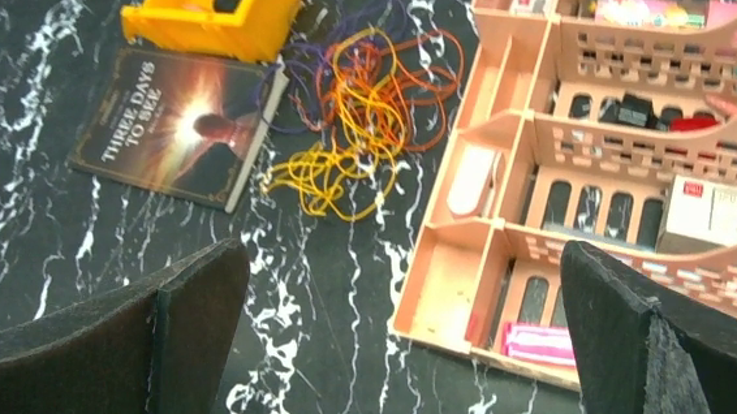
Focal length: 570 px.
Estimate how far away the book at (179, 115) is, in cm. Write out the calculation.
Actual span ≈ 14.2 cm
Endpoints: (159, 191), (195, 57)
Span in the image = √((195 - 159)² + (191 - 57)²) = 139 px
Depth = focal length · actual span / span in the image = 570 · 14.2 / 139 = 58.2 cm
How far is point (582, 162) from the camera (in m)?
0.436
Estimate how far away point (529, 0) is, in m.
0.502
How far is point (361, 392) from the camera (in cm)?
43.2
